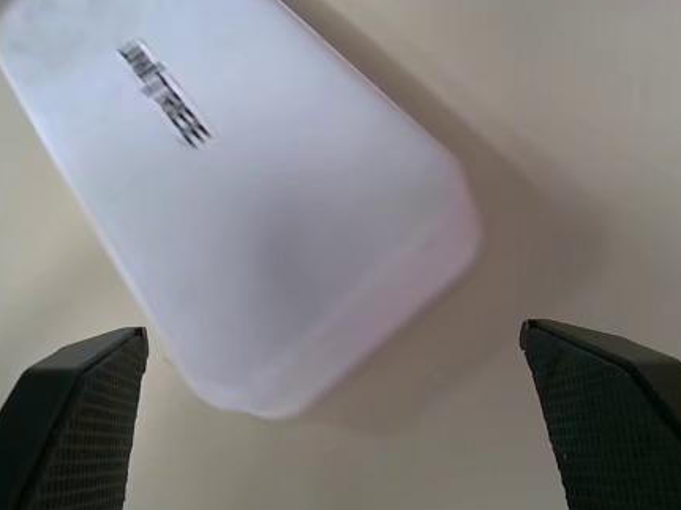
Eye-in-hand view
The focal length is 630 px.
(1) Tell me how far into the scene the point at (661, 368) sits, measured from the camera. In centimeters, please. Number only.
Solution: 7.4
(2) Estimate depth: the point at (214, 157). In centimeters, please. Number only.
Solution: 15.3
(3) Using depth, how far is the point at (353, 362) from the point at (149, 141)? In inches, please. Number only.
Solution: 3.1
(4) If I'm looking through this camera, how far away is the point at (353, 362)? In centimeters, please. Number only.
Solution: 14.5
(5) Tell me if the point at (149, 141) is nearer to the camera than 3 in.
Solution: No
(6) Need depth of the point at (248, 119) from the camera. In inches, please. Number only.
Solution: 6.0
